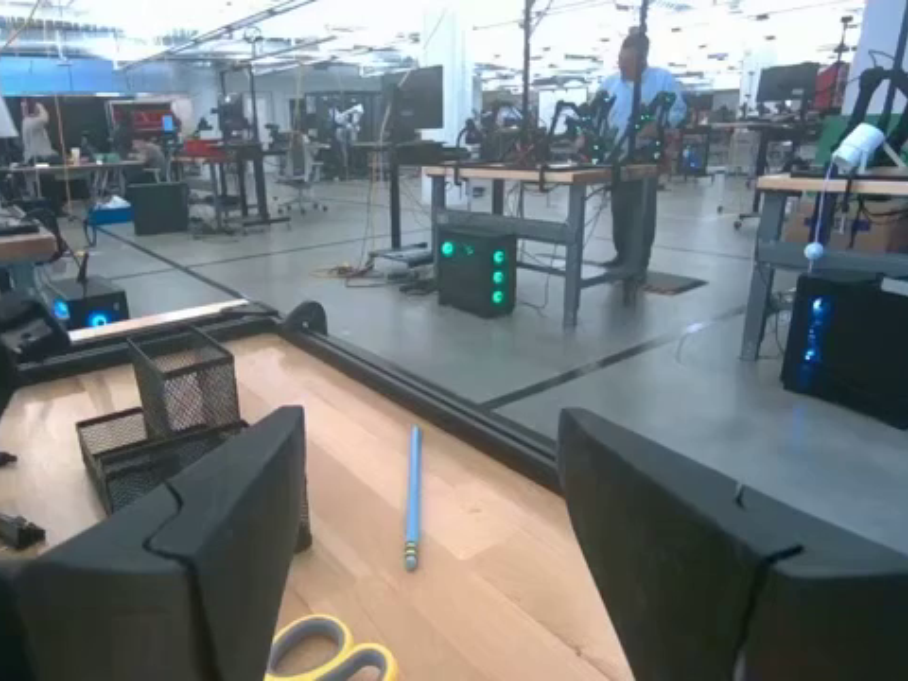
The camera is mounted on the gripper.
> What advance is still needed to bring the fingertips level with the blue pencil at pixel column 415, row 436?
36.3 cm
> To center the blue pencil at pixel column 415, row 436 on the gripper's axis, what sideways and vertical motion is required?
right 1.7 cm; down 20.4 cm
